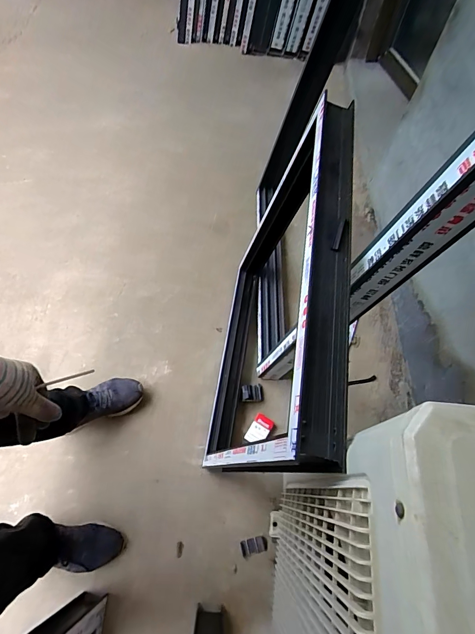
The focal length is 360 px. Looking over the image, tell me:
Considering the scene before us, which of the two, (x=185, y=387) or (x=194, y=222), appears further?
(x=194, y=222)

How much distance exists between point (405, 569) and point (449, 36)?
133.4 cm

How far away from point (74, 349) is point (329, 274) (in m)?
0.943

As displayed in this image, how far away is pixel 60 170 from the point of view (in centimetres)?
165.6

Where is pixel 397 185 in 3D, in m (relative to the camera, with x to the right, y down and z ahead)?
(0.607, -0.498, 1.345)

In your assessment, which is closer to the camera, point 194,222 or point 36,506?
point 36,506

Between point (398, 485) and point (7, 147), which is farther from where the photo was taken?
point (7, 147)

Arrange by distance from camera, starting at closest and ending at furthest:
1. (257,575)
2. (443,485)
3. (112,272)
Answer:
(443,485) < (257,575) < (112,272)

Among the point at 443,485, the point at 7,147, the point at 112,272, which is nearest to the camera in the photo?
the point at 443,485

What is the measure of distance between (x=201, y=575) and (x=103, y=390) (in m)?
0.564

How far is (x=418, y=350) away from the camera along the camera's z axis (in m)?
1.066

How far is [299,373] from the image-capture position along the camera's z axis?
0.482m

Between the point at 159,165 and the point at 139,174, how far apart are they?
4.99 inches

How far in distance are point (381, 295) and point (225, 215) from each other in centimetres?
94.3

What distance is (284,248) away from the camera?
1.415 metres

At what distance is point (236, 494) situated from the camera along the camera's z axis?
100.8 centimetres

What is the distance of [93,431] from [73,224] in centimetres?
85.8

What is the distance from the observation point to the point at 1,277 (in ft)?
4.275

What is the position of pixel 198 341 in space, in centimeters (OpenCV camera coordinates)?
(-13.1, 8.1, 119.2)

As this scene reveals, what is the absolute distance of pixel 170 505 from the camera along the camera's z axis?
1006 millimetres

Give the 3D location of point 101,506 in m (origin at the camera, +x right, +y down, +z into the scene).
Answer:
(-0.381, 0.532, 0.996)

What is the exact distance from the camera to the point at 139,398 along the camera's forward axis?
3.587ft

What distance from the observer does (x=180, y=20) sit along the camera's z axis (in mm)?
1967
